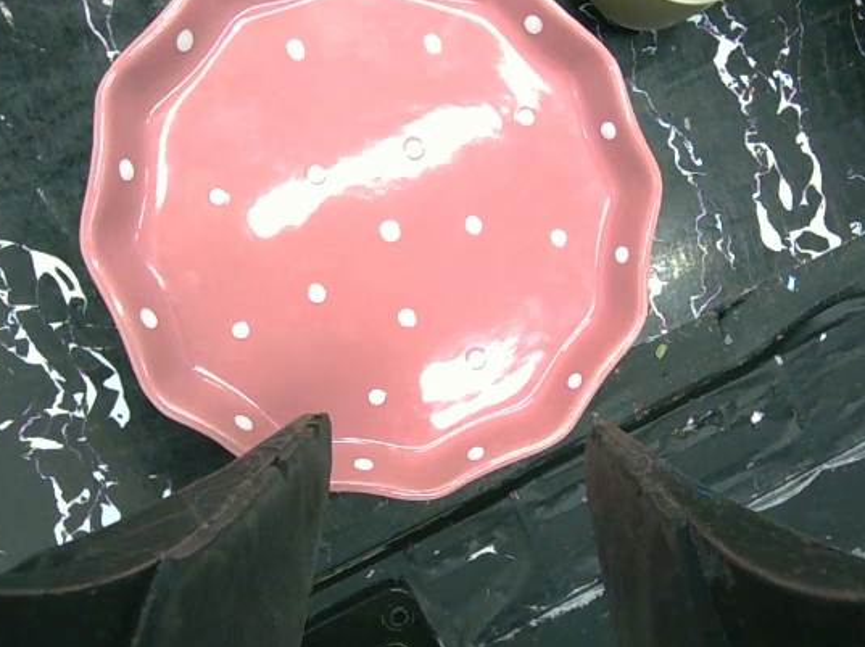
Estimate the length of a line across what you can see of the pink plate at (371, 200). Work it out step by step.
Physical span ≈ 19.1 cm
Opposite edges: (89, 184), (648, 251)
Span in pixels = sqrt((648 - 89)^2 + (251 - 184)^2) = 563 px
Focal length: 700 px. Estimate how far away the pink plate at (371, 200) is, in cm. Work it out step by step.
Depth = focal length * physical span / span in pixels = 700 * 19.1 / 563 = 23.7 cm
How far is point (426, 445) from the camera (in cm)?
25.6
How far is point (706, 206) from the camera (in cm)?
32.4
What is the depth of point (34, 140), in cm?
27.0
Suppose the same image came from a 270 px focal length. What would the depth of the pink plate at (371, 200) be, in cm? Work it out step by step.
Depth = focal length * physical span / span in pixels = 270 * 19.1 / 563 = 9.2 cm
